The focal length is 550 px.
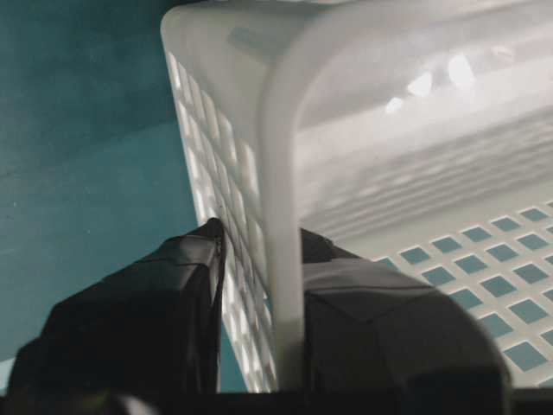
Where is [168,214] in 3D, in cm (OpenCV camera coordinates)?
(-3.8, 0.4, 21.0)

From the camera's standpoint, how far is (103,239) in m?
0.20

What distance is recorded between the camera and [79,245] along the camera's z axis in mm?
201

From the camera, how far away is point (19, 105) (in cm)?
17.5

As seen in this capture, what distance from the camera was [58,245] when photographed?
0.650 feet

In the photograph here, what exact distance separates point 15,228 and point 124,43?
0.243ft

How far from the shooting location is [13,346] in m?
0.21

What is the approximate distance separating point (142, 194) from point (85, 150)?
0.03m

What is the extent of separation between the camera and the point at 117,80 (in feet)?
0.60

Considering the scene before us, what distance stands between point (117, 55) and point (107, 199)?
0.05 m

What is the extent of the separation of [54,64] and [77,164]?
34 millimetres

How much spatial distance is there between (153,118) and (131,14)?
3.5 centimetres

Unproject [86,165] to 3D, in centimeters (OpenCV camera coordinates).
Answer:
(-6.2, -1.3, 19.1)

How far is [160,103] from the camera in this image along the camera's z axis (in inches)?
7.55

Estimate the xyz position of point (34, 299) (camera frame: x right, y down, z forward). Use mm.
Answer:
(-86, 35, 202)

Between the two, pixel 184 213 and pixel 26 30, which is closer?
pixel 26 30

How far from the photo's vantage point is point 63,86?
0.582ft

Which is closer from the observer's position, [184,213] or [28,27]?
[28,27]

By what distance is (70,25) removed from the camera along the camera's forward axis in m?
0.17

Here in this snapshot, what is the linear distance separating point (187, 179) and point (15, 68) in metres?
0.07
